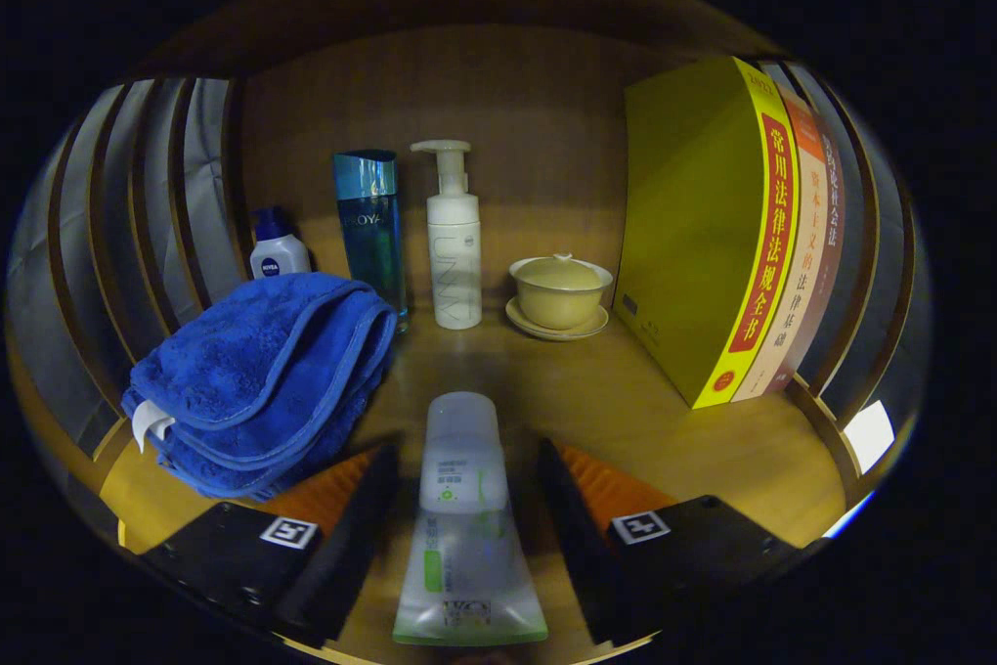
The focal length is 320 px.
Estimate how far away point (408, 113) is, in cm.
22.4
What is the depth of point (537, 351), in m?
0.250
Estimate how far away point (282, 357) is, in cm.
13.5
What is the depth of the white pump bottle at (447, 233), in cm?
26.0
